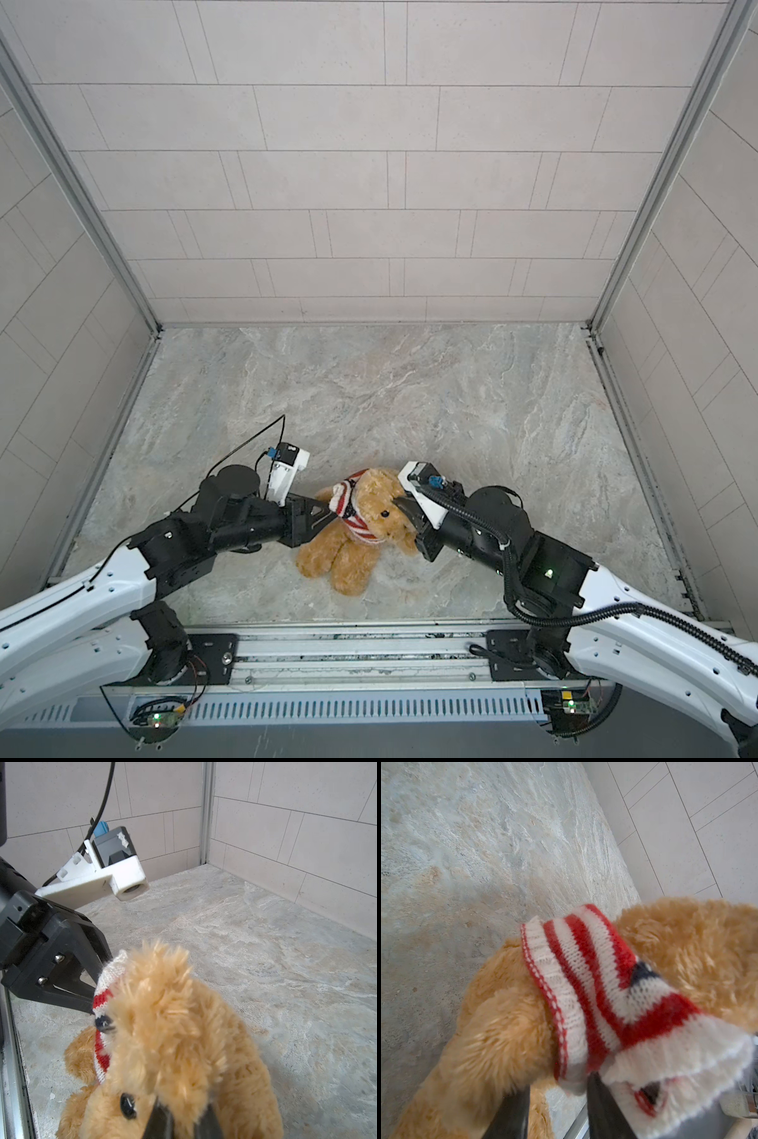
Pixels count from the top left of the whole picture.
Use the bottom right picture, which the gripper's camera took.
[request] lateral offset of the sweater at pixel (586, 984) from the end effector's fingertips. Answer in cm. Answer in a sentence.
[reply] Measured sideways from the fingers, the position of the sweater at pixel (586, 984) is 1.3cm to the right.
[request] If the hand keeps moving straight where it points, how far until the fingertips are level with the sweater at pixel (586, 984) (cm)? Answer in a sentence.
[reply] In the gripper's forward direction, the gap from the tips to the sweater at pixel (586, 984) measures 1.1cm.
